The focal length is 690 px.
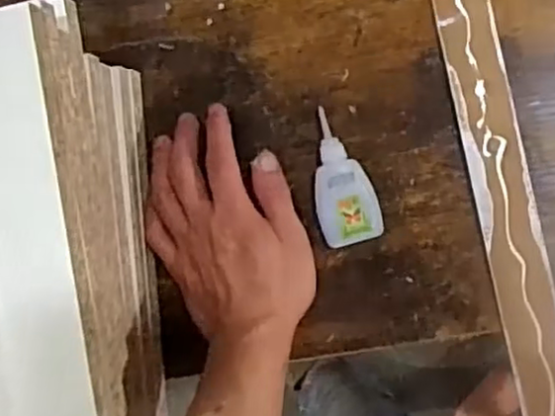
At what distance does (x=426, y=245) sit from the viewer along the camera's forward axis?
0.473 metres

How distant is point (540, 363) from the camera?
445 mm

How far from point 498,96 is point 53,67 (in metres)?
0.286

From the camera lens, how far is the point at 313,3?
19.55 inches

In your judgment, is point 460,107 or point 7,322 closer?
point 7,322

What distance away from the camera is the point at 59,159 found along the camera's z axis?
40.7 cm

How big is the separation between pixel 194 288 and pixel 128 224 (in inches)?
2.49

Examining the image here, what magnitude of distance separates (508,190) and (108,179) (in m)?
0.268

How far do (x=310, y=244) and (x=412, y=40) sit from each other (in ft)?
0.530

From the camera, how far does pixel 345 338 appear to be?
48.1 centimetres

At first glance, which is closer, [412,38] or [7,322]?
[7,322]

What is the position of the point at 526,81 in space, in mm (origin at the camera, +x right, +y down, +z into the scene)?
(171, -87, 457)

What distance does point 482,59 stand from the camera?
459 millimetres

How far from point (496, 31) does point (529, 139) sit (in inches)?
3.10

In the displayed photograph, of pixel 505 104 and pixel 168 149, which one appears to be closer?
pixel 505 104

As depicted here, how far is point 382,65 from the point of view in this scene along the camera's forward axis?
48.1cm

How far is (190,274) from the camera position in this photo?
481 mm

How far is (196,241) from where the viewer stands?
1.542ft

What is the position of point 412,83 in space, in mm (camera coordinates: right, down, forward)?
(95, -88, 476)

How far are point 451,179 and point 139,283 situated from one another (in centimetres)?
22.8

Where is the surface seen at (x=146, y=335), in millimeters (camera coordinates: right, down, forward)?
(-89, 88, 491)
